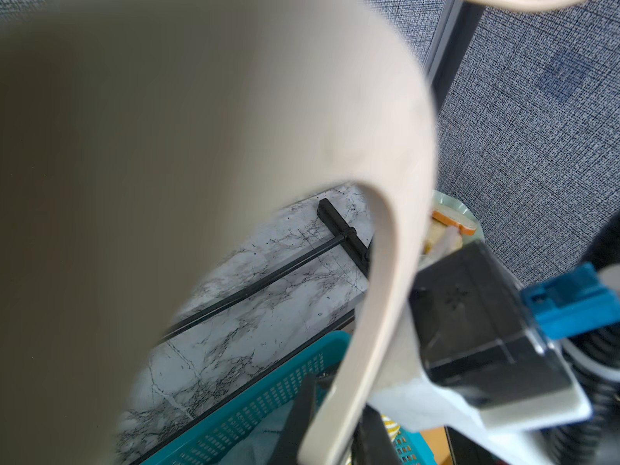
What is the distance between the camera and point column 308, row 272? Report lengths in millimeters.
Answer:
I'd say 573 mm.
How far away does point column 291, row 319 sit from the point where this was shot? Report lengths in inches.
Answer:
Roughly 20.2 in from the viewpoint.
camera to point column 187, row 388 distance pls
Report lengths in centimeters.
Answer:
It's roughly 44.2 cm from the lens.
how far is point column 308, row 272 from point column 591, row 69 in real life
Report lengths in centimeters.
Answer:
roughly 60.8 cm
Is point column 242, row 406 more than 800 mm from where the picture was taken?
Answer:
no
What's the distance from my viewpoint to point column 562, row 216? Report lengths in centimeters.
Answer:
About 51.0 cm from the camera.
